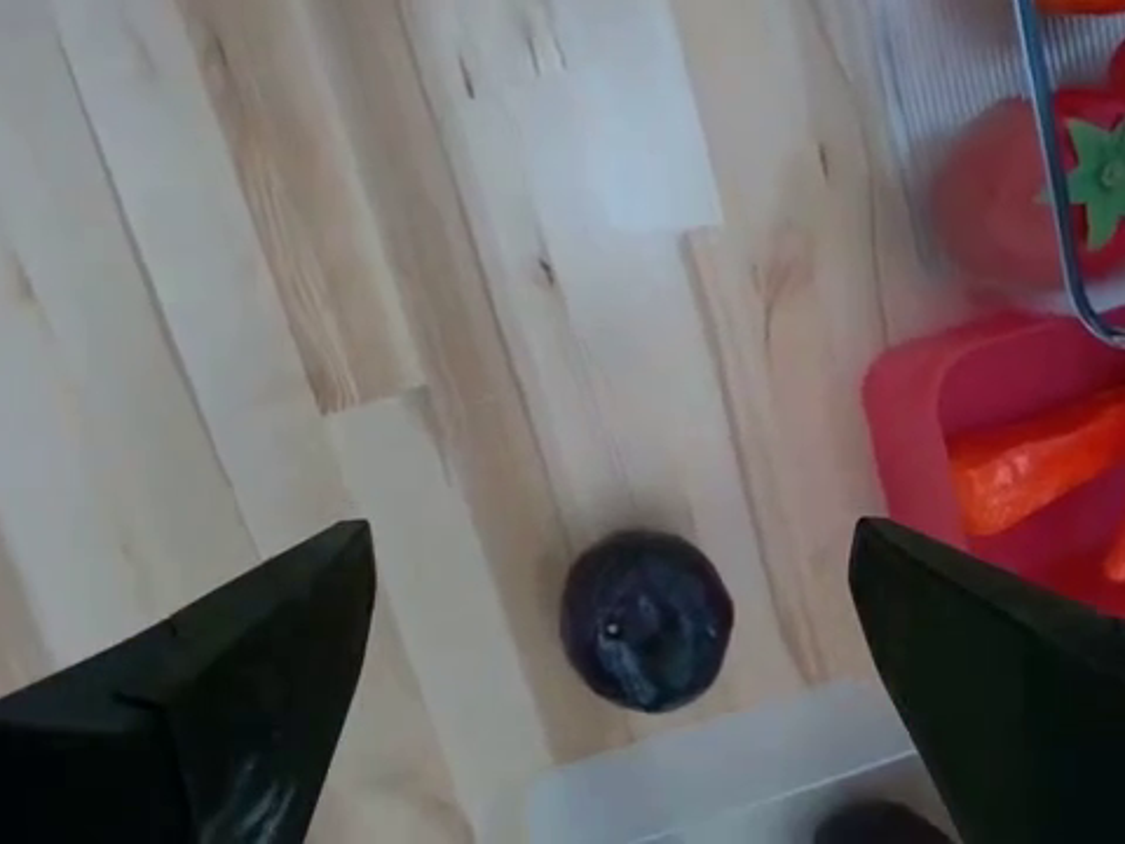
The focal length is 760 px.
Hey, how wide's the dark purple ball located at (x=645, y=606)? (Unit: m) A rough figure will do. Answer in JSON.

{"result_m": 0.06}

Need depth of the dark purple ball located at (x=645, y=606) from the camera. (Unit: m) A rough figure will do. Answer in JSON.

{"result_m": 0.27}

